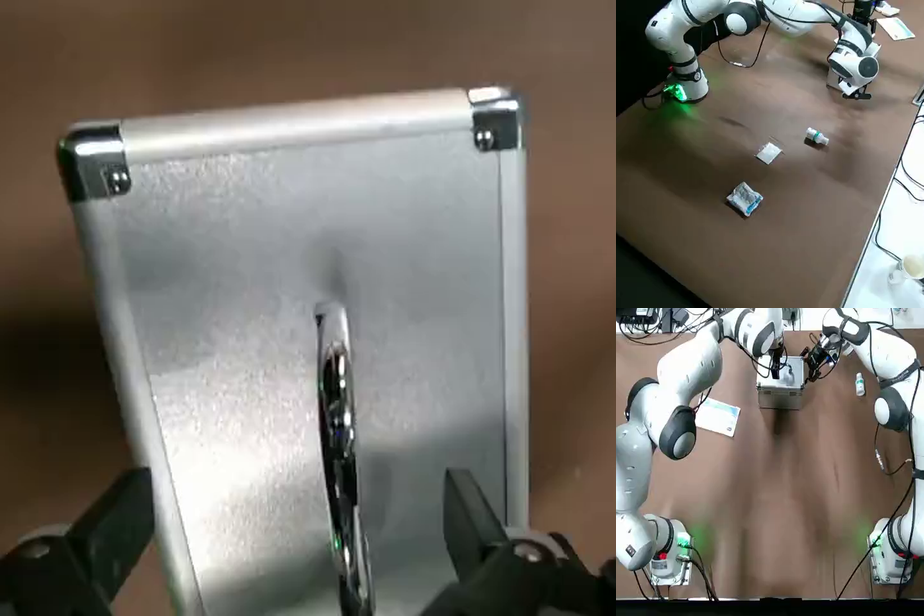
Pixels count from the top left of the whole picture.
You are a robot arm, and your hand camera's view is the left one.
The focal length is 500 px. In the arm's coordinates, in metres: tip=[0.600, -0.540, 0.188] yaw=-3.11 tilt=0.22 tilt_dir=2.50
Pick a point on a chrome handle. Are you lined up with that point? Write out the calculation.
Chrome handle: at (337, 442)
Where the gripper would land: (293, 430)
Offset right in the picture ≈ 0.013 m
Offset up in the picture ≈ 0.008 m, ignoring height (the point only appears below the landing spot because of the viewpoint)
Picture right, in the arm's axes = (cos(yaw), sin(yaw)) = (cos(-3.11), sin(-3.11)) = (-1.000, -0.032)
Picture up, in the arm's axes = (-sin(yaw), cos(yaw)) = (0.032, -1.000)
Move = offset right × picture right + offset up × picture up = 0.013 × (-1.000, -0.032) + 0.008 × (0.032, -1.000) = (-0.013, -0.008) m
New position = tip + move = (0.600, -0.540) + (-0.013, -0.008) = (0.587, -0.548) m
Length of the move = √((-0.013)² + (-0.008)²) = 0.015 m
Lined up (within 0.02 m)? 0.015 < 0.02, so yes
